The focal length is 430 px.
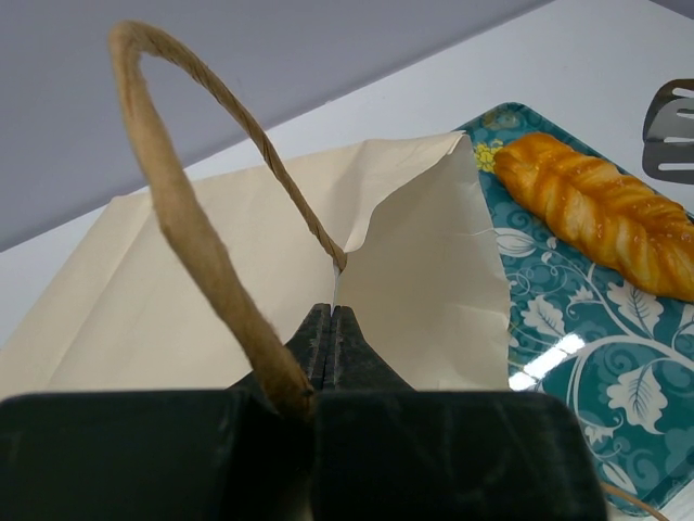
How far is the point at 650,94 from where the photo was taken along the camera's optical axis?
525 mm

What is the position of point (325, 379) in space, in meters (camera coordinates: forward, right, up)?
(0.084, -0.005, -0.022)

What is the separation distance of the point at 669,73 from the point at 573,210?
1.039 ft

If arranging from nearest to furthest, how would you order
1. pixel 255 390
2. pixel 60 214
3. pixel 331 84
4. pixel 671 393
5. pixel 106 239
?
pixel 255 390, pixel 671 393, pixel 106 239, pixel 60 214, pixel 331 84

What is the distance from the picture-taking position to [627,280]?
0.389 m

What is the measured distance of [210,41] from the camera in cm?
45.0

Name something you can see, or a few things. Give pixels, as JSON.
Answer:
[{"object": "brown handle", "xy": [179, 217]}]

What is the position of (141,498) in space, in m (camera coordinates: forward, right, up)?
(0.030, -0.015, -0.016)

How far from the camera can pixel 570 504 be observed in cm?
2.9

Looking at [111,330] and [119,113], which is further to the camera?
[119,113]

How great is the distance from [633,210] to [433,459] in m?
0.449

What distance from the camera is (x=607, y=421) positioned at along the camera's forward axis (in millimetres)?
327

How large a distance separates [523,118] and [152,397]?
568 millimetres

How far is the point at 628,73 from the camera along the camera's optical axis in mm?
551

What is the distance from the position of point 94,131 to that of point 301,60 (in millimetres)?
252

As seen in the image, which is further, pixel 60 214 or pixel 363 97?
pixel 363 97

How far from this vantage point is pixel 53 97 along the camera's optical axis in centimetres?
41.1

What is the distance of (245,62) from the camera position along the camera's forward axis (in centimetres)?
48.7
